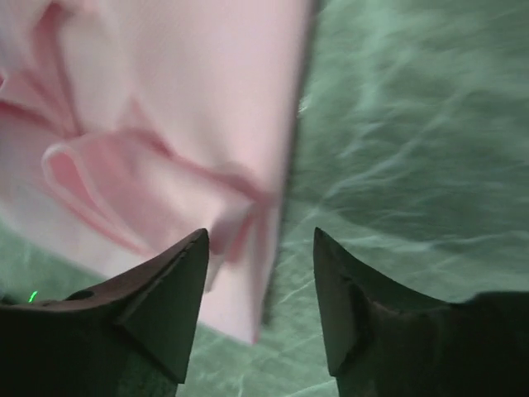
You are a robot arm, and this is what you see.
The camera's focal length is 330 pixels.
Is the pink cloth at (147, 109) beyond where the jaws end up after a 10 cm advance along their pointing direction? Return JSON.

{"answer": false}

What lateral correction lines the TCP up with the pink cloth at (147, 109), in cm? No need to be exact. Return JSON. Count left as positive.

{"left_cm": 6}

